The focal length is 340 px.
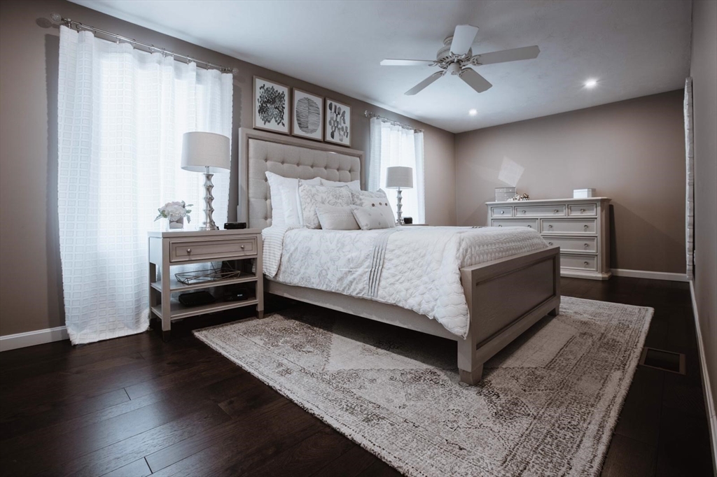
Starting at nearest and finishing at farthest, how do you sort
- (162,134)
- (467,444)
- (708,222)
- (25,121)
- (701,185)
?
(467,444), (708,222), (701,185), (25,121), (162,134)

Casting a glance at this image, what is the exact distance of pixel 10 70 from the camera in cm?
219

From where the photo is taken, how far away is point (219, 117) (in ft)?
10.1

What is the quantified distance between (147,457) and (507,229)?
232cm

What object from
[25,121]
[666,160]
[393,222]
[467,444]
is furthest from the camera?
[666,160]

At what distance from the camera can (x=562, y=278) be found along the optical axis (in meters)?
4.63

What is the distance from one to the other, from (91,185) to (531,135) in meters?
5.75

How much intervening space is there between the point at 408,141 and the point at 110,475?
4.95 metres

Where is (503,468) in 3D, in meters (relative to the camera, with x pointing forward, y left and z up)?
(1.08, -0.46, -0.74)

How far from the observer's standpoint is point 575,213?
461 cm

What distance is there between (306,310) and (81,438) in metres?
1.89

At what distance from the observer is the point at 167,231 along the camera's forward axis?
2.61m

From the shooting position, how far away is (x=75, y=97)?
2.33 m

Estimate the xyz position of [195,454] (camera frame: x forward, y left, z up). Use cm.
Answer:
(118, 57, -75)

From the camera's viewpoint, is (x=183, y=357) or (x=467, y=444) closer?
(x=467, y=444)

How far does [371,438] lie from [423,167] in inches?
186

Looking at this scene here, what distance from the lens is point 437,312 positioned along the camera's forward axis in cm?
165

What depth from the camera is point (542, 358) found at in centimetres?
193

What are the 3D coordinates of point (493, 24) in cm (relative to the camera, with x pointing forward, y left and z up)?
(276, -110, 175)

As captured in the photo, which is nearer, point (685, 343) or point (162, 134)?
point (685, 343)

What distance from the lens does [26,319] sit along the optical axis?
7.39ft

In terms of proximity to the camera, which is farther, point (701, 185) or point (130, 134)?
point (130, 134)

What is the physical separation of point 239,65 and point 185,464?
11.2ft
